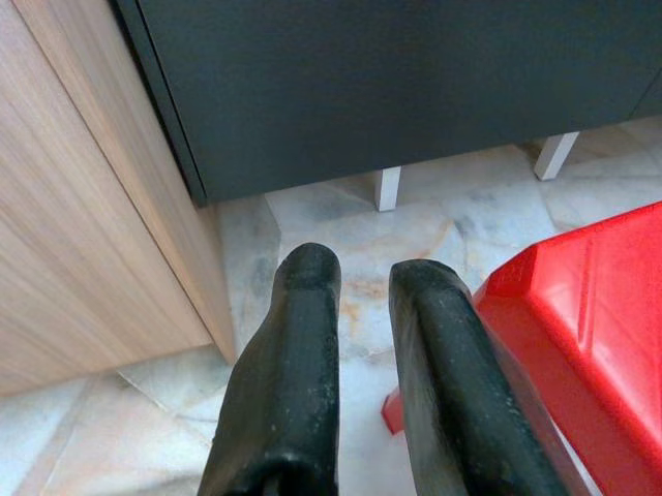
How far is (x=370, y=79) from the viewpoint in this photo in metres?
0.545

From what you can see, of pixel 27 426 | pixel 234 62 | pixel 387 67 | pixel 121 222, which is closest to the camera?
pixel 121 222

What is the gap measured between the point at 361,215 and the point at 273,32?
49.2cm

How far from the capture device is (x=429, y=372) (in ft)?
0.210

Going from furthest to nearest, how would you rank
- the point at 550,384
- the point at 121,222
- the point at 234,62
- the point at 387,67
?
1. the point at 387,67
2. the point at 234,62
3. the point at 121,222
4. the point at 550,384

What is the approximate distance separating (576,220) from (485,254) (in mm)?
232

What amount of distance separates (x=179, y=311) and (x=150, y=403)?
23.2 centimetres

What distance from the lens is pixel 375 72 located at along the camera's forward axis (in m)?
0.540

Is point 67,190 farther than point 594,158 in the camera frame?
No

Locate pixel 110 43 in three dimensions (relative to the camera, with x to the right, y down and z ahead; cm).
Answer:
(-20.1, -18.4, 37.6)

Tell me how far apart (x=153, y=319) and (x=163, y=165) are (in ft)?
0.648

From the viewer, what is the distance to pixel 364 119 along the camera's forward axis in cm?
59.2

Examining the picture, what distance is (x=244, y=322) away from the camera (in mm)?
754

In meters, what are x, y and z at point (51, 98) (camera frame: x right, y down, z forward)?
(-0.199, -0.106, 0.295)

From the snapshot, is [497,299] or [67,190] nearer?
[497,299]

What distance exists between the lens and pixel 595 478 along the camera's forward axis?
266mm

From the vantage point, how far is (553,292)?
282mm

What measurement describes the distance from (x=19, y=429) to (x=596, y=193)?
46.65 inches

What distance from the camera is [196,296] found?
0.527 meters

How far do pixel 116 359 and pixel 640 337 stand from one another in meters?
0.605

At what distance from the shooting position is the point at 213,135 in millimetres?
545

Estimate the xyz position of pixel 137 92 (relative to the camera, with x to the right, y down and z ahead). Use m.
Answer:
(-0.203, -0.162, 0.434)

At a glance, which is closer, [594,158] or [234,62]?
[234,62]
